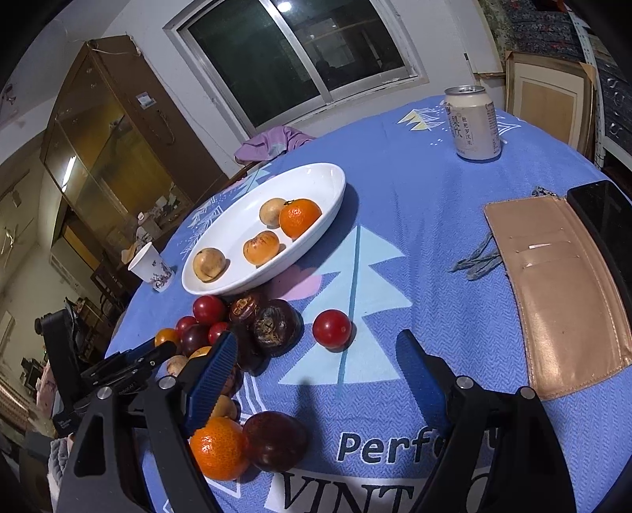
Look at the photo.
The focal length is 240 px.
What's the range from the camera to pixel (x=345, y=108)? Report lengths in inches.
44.5

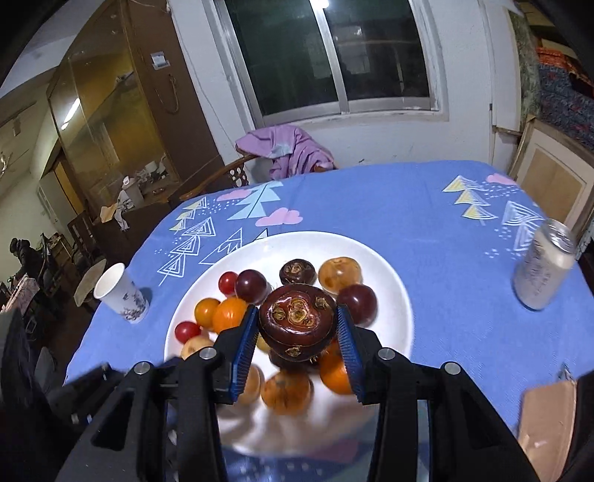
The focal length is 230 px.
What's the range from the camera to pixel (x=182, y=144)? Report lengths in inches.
39.6

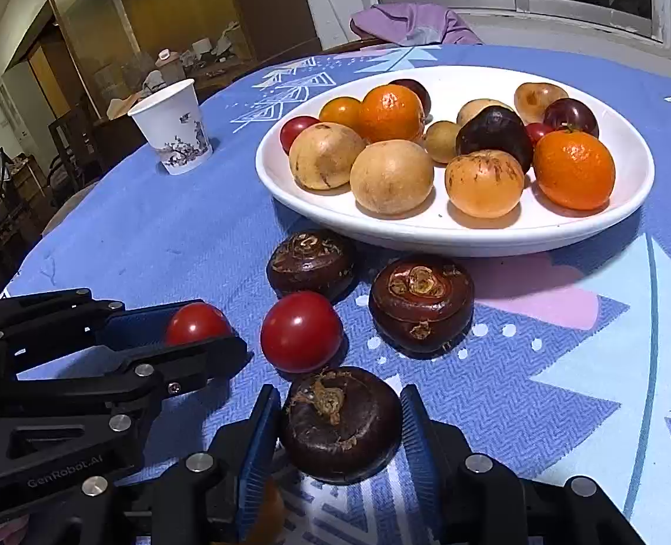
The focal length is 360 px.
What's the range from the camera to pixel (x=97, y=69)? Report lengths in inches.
53.4

